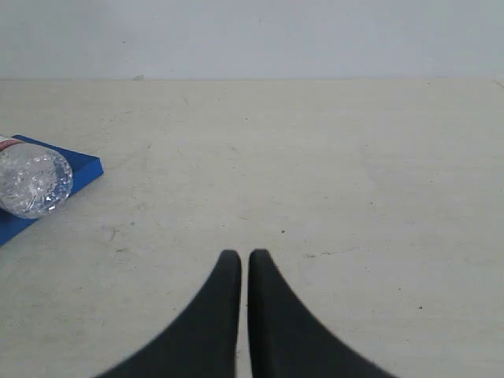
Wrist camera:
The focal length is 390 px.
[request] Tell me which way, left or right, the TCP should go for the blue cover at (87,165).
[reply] left
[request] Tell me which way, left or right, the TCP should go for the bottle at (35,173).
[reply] left
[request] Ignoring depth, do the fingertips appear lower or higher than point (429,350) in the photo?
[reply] higher
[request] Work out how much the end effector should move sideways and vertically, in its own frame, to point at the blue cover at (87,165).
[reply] left 17.3 centimeters, down 6.8 centimeters
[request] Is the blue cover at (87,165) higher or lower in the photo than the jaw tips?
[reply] higher
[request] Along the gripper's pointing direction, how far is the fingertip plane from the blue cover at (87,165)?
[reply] 29.8 centimeters
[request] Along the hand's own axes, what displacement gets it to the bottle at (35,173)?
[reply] left 18.4 centimeters, down 4.8 centimeters, forward 22.0 centimeters
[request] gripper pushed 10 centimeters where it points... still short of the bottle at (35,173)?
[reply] yes
